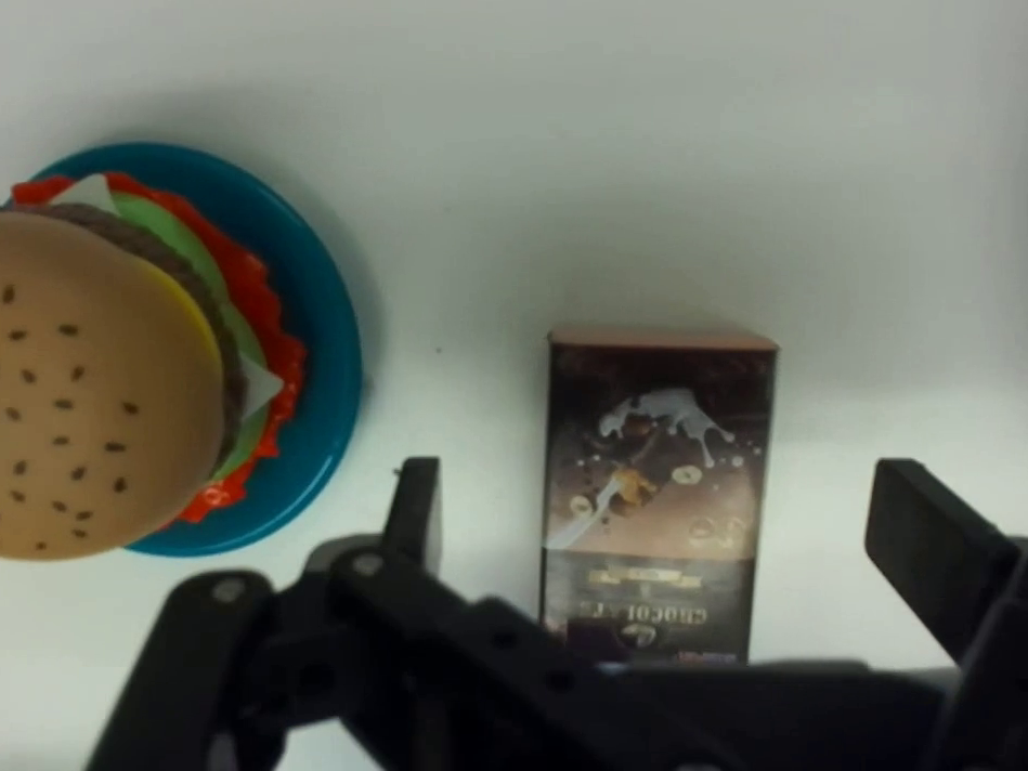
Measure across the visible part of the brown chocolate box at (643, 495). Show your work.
Real size ≈ 4.7 cm
Edges: (545, 492), (761, 499)
Size in the image = √((761 - 545)² + (499 - 492)²) = 216 px
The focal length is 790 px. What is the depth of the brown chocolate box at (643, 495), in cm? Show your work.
Depth = focal length · real size / size in the image = 790 · 4.7 / 216 = 17.2 cm
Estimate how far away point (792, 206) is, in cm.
17.9
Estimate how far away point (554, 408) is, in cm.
17.4
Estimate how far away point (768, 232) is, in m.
0.18
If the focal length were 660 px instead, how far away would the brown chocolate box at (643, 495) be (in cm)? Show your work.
Depth = focal length · real size / size in the image = 660 · 4.7 / 216 = 14.4 cm
